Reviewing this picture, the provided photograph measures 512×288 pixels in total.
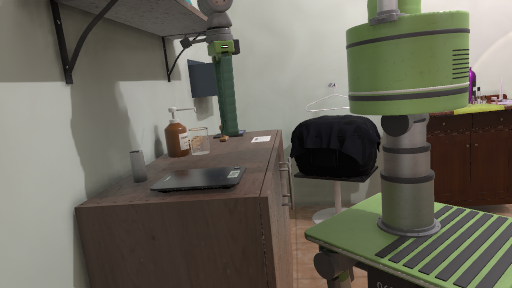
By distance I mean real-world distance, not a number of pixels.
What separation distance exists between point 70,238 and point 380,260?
79.9 cm

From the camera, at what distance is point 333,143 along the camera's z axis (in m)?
2.15

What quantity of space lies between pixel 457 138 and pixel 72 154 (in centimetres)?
225.6

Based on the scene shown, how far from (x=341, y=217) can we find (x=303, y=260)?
0.81 metres

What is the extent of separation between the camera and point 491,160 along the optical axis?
2214 mm

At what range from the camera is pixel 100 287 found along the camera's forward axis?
0.81 m

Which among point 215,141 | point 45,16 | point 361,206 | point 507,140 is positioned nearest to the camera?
point 45,16

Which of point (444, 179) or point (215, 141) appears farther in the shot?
point (444, 179)

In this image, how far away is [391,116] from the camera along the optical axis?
3.393ft

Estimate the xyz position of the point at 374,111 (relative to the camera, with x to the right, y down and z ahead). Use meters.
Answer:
(0.340, -0.093, 0.965)

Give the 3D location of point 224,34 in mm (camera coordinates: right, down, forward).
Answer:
(-76, -266, 815)

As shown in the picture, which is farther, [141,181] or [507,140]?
[507,140]

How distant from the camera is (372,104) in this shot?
3.168 ft

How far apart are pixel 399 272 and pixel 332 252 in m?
0.26

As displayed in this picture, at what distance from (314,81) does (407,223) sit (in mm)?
1696

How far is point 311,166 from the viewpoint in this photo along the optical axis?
230.1 centimetres

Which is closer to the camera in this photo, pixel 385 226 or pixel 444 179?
pixel 385 226

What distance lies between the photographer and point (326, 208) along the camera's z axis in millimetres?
2692

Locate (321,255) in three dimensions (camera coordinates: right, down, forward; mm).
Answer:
(218, 370, 1116)

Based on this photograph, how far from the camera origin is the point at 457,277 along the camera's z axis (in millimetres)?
836

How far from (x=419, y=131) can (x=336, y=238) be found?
0.43 meters

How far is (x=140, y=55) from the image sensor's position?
1188 millimetres

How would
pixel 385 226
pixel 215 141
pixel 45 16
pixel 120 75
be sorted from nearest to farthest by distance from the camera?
1. pixel 45 16
2. pixel 120 75
3. pixel 385 226
4. pixel 215 141
